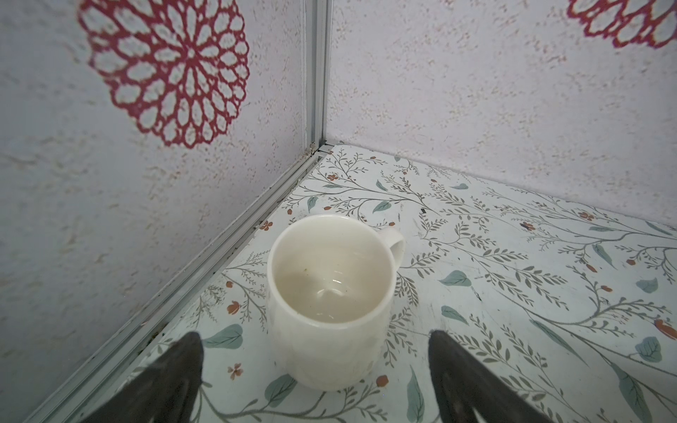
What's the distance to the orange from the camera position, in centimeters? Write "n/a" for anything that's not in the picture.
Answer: n/a
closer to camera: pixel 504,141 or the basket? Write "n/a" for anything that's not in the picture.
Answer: n/a
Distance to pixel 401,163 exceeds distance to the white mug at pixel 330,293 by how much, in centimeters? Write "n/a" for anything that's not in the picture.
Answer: 17.9
